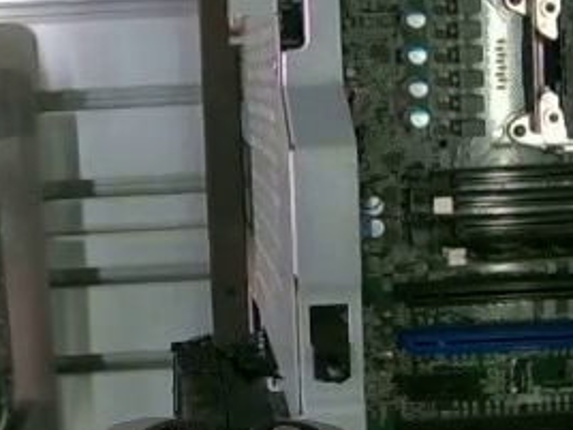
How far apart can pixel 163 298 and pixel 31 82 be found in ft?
0.374

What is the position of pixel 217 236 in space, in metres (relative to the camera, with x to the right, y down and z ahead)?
(-0.030, 0.009, 0.365)

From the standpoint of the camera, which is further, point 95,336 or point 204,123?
point 95,336

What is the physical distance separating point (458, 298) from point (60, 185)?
18.0 cm

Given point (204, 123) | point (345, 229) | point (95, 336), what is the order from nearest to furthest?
point (345, 229) → point (204, 123) → point (95, 336)

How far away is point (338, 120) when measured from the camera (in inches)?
8.48

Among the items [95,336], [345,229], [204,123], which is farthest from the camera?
[95,336]

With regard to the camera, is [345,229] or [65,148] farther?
[65,148]

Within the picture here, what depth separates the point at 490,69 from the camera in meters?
0.365

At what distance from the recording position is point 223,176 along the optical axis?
1.184ft

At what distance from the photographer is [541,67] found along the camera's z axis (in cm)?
36.2

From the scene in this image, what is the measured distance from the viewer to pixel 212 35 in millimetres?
349

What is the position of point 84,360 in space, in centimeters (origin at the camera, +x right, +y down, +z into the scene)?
(-9.2, 6.6, 38.6)

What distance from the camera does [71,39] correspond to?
0.360 metres

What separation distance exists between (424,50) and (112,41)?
0.135m

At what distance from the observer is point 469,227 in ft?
1.220

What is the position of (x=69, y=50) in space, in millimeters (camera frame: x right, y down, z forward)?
(-96, -73, 361)

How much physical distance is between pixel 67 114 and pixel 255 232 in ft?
0.354

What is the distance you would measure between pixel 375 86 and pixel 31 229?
163mm

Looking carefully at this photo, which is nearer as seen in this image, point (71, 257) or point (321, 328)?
point (321, 328)

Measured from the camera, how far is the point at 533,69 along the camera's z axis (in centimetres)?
36.3

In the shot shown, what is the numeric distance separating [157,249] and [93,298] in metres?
0.037

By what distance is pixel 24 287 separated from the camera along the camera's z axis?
37.1 cm
